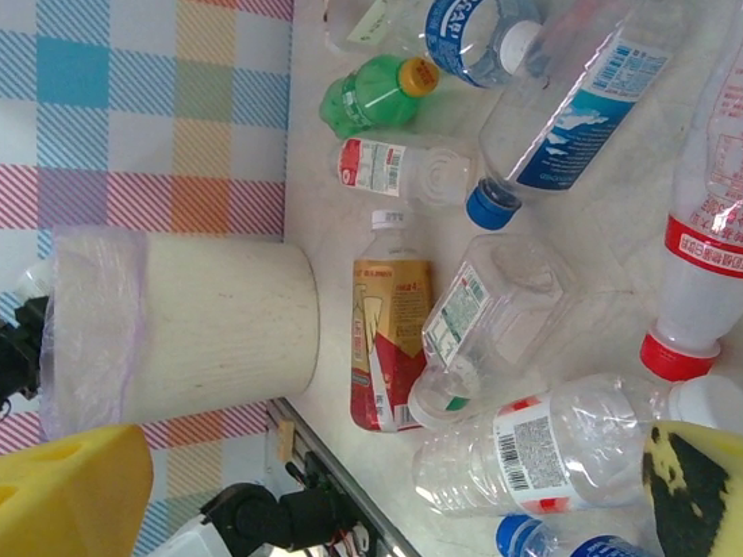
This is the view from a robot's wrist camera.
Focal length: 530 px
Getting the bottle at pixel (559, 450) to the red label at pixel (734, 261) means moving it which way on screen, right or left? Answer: right
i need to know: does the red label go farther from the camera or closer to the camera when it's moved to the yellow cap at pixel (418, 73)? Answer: farther
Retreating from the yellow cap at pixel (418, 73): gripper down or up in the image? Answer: down
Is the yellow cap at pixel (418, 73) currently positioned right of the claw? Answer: yes
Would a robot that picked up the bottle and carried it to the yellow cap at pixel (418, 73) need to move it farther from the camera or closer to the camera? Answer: farther
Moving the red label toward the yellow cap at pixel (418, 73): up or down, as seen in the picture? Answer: up
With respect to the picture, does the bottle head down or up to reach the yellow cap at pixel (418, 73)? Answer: up
